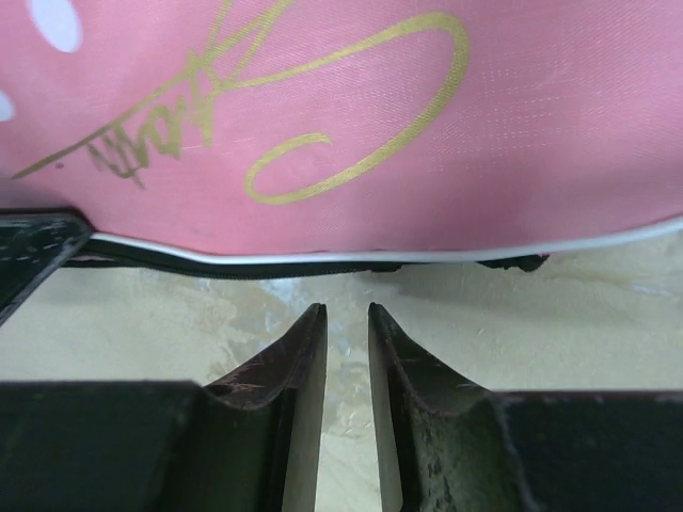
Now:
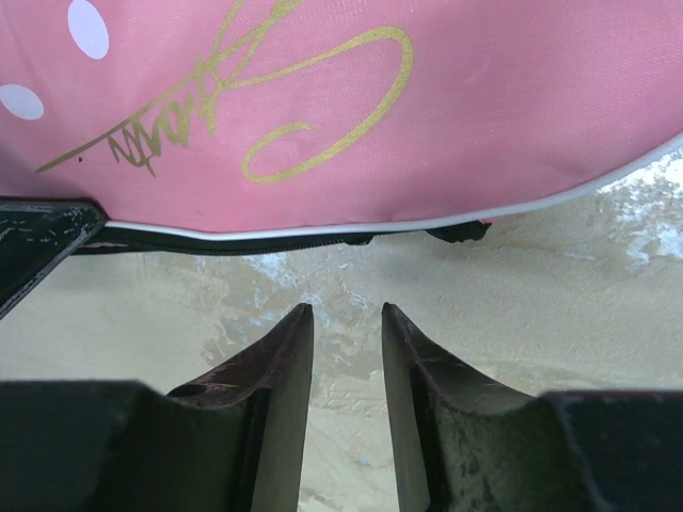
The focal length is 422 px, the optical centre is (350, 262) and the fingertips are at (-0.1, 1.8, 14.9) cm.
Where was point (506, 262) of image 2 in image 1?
[560, 294]
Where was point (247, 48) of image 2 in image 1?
[251, 40]
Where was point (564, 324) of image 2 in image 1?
[625, 364]
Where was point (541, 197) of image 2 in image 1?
[615, 232]
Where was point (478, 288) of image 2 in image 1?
[525, 321]
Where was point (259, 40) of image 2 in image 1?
[267, 29]
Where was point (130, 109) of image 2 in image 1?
[111, 112]
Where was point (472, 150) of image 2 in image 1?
[538, 172]
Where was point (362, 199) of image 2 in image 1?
[392, 226]
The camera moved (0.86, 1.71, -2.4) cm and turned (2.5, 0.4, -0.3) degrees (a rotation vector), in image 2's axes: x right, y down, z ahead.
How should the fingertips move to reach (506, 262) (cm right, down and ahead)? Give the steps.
In image 1: (560, 294)
Lens distortion: small
Corrected for the turn = (560, 294) rotated by (-2.5, -0.4, 0.3) degrees = (557, 314)
Disparity in y = 314 - 262 = 52 px
Pixels from centre = 314 - 262 = 52 px
Depth = (focal length * move down - pixels from centre * move ahead) / disparity = (422 * 1.71 - 52 * (-2.4)) / 52 = (721.62 - (-124.8)) / 52 = 846.42 / 52 = 16.3 cm
Right of the camera = (x - centre x) * depth / focal length = (506 - 350) * 16.3 / 422 = 6.0 cm
Down from the camera = (y - centre y) * depth / focal length = (262 - 262) * 16.3 / 422 = 0.0 cm
From the fingertips = (right, down, depth) - fingertips = (6.0, 0.0, 16.3) - (-0.1, 1.8, 14.9) = (6.1, -1.8, 1.4) cm
Between the fingers? no
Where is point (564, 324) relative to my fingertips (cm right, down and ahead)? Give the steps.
In image 1: (625, 364)
Lens distortion: small
Corrected for the turn = (625, 364) rotated by (-2.5, -0.4, 0.3) degrees = (623, 385)
Disparity in y = 385 - 324 = 61 px
Pixels from centre = 385 - 262 = 123 px
Depth = (focal length * move down - pixels from centre * move ahead) / disparity = (422 * 1.71 - 123 * (-2.4)) / 61 = (721.62 - (-295.2)) / 61 = 1016.82 / 61 = 16.7 cm
Right of the camera = (x - centre x) * depth / focal length = (564 - 350) * 16.7 / 422 = 8.5 cm
Down from the camera = (y - centre y) * depth / focal length = (324 - 262) * 16.7 / 422 = 2.5 cm
From the fingertips = (right, down, depth) - fingertips = (8.5, 2.5, 16.7) - (-0.1, 1.8, 14.9) = (8.6, 0.7, 1.8) cm
Between the fingers? no
